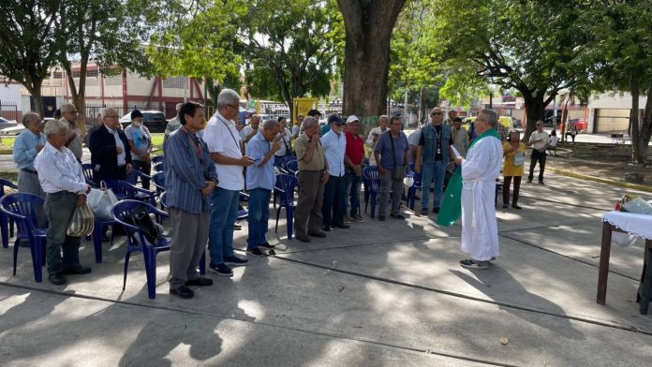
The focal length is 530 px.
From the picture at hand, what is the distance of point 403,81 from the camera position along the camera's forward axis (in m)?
29.4

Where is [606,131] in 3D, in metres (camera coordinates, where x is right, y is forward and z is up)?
(28.57, 53.69, 5.29)

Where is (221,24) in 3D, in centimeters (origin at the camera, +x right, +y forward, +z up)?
(-364, 1836, 553)

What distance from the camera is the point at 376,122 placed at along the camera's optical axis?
11109mm

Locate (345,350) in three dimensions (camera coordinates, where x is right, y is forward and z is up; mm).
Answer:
(146, 4004, -1270)

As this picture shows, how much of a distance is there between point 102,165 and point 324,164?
2.97 metres

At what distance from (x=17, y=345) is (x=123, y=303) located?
99 cm

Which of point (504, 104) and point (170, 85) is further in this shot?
point (504, 104)

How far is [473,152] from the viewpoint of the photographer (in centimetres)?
617

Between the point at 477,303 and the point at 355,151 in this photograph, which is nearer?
the point at 477,303

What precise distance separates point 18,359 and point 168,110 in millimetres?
49788

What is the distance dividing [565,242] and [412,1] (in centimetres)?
1041

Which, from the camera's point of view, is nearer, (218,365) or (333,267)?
(218,365)

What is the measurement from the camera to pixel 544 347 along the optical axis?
416cm

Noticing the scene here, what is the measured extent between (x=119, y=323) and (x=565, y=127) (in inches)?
1524

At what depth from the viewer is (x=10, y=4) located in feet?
46.9

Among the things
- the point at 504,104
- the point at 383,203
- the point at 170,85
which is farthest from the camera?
the point at 504,104

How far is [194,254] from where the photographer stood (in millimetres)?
5145

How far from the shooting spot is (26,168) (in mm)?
6371

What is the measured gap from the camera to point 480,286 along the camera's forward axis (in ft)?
18.4

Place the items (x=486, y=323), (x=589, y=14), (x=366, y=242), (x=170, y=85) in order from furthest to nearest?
(x=170, y=85) → (x=589, y=14) → (x=366, y=242) → (x=486, y=323)

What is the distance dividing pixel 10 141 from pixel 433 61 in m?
21.3

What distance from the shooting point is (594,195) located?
12.6 metres
